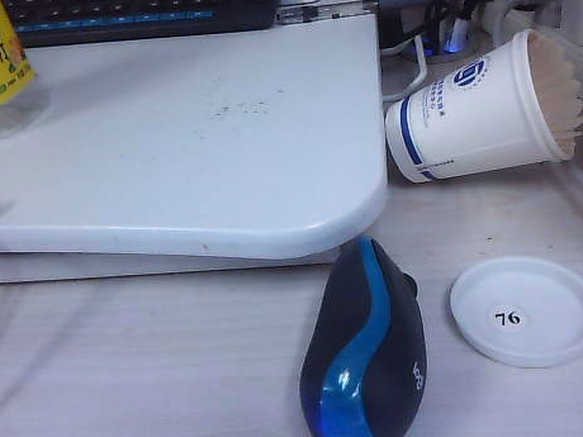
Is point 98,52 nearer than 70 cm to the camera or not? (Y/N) Y
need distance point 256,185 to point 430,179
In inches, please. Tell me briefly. A string stretched from point 256,185 to point 430,179 would measure 4.6 in.
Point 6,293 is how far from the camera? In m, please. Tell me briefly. Point 6,293 lies at roughly 0.344 m from the camera.
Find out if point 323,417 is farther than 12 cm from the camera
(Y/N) Y
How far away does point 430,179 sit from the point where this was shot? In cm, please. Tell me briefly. Point 430,179 is at a depth of 35.1 cm.
